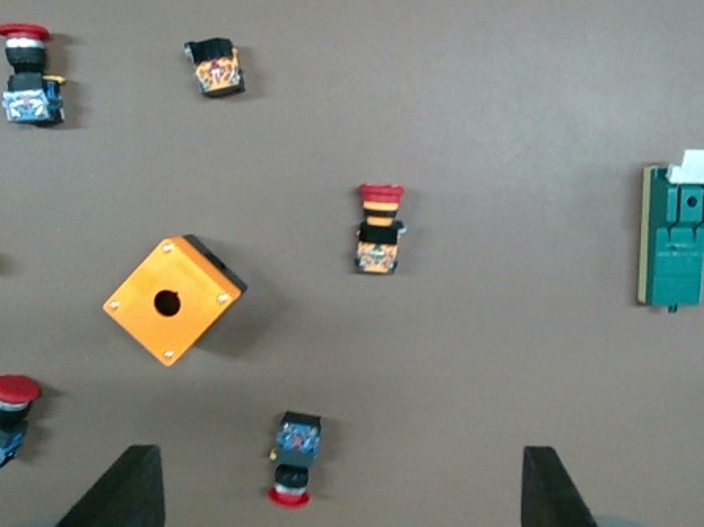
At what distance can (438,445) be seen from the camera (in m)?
0.561

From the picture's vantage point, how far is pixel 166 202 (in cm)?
54.8

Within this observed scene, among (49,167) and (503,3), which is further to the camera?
(49,167)

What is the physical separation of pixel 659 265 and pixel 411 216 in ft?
0.708

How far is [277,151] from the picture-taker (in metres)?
0.538

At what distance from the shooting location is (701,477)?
55.2cm

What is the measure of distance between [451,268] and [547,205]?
0.334ft

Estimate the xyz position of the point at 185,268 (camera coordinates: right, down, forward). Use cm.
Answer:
(-13.0, 0.4, 48.9)

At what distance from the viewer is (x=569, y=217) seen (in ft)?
1.742

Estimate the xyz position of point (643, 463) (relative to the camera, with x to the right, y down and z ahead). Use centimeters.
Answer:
(27.3, 18.7, 55.3)

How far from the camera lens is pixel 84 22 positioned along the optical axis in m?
0.533

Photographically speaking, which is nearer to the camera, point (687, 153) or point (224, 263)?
point (687, 153)

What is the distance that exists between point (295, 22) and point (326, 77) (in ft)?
0.175

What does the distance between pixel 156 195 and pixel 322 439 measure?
0.870 feet

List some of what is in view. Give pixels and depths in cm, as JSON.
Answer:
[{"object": "red-capped push button", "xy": [293, 460], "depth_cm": 54.2}]

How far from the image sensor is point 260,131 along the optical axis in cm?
53.6

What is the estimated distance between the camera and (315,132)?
0.534 metres

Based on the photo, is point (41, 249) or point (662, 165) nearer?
point (662, 165)
